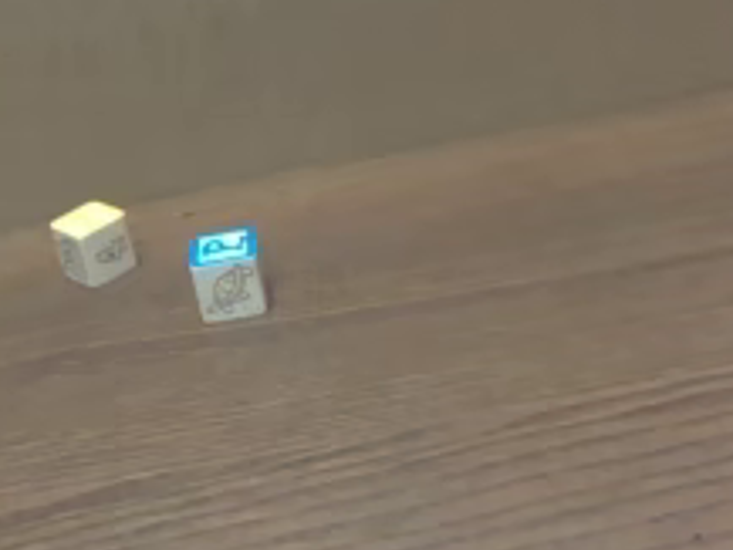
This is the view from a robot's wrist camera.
What's the camera depth reading for the surface at x=339, y=48? Answer in inches. Format: JSON
Answer: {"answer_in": 24.0}
Of the surface at x=494, y=517 and the surface at x=278, y=102, is the latter farther from the camera? Format: JSON
Answer: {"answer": true}
Which has the larger depth value, the surface at x=18, y=180 or the surface at x=322, y=275? Format: JSON
Answer: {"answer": "surface at x=18, y=180"}
Find the real distance, not the image one, between the surface at x=177, y=362 and the surface at x=18, y=180. Answer in inches. Format: JSON
Answer: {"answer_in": 8.1}
camera to the surface at x=177, y=362 distance pls
Answer in inches. Format: JSON
Answer: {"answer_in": 18.7}
Looking at this photo, what's the depth of the surface at x=187, y=467? Answer in inches. Format: JSON
Answer: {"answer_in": 16.1}
